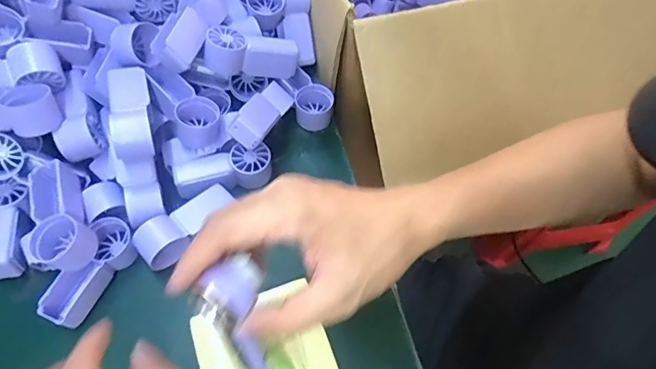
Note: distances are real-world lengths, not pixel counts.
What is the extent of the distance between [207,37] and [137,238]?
196mm

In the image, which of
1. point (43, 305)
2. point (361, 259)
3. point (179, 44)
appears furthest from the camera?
point (179, 44)

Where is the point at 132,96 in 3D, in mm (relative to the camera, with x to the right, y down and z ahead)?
(-173, -78, 395)

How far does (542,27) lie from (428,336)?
32.6cm

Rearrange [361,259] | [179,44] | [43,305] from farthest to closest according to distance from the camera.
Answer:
[179,44] > [43,305] > [361,259]

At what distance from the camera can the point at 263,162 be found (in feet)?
1.401

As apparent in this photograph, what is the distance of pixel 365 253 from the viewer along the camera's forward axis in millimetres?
252

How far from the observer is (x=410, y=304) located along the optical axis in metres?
0.475

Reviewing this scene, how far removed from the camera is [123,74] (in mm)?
404

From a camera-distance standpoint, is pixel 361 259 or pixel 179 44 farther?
pixel 179 44

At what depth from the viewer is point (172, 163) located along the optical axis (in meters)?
0.426

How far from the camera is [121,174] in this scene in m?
0.394

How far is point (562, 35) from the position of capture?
16.75 inches

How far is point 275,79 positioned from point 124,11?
158 mm

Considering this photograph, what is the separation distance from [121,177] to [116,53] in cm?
12.1

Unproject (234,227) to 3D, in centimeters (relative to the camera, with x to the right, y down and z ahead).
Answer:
(-5.2, 2.4, 24.7)

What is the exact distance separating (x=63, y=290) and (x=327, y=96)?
0.302 m

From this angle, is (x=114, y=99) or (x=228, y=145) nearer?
(x=114, y=99)

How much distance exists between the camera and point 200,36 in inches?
16.67

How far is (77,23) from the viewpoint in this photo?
419mm

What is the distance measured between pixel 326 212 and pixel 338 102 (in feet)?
0.982

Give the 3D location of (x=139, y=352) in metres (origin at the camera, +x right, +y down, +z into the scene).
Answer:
(-0.114, 0.101, 0.269)

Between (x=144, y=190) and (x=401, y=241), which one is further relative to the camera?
(x=144, y=190)
